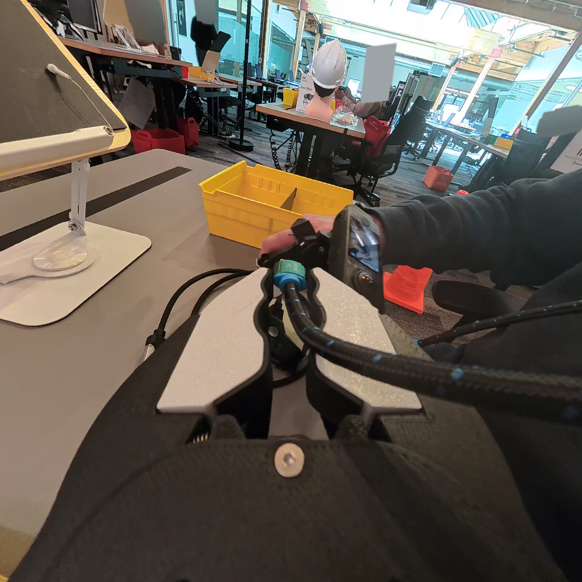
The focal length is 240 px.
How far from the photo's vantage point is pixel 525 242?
0.35 metres

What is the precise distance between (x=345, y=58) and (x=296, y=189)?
140.7cm

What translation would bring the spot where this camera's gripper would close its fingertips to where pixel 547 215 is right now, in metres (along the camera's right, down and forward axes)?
(0.338, -0.089, 0.179)

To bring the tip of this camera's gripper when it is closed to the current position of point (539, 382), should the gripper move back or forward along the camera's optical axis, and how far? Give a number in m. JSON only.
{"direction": "back", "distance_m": 0.103}

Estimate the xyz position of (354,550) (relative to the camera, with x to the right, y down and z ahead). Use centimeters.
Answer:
(1.0, 4.1, 3.9)

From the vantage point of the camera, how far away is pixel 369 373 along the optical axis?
0.200 ft

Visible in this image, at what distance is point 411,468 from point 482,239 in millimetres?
412

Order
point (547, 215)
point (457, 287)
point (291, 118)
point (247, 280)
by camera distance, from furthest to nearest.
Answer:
point (291, 118)
point (457, 287)
point (547, 215)
point (247, 280)

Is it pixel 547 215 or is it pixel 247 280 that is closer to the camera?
pixel 247 280

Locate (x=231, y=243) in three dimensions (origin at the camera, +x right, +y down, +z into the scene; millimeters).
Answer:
(-123, -99, 507)

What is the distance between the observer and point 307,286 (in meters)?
0.13

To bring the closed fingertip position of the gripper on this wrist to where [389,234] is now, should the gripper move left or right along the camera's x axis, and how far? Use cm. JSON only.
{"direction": "right", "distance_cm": 12.8}

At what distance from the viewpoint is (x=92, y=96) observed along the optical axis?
35.3 centimetres

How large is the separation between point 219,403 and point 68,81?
0.50 metres

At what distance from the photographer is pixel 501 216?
0.35 m

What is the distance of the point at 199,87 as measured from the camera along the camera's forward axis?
2.89m

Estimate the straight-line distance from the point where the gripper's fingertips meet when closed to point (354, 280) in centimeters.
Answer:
5.1

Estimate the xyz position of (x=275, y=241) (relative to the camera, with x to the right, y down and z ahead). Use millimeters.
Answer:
(-17, -56, 274)

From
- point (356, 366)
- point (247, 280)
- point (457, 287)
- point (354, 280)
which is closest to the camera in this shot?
point (356, 366)

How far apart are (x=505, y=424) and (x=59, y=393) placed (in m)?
0.43

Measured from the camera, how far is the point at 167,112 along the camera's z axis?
2864mm

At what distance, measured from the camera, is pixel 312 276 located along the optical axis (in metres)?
0.12

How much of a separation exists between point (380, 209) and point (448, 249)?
0.402 feet

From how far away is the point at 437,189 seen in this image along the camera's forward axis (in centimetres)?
409.7

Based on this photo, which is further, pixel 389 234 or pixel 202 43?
pixel 202 43

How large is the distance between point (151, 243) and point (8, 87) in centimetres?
23.4
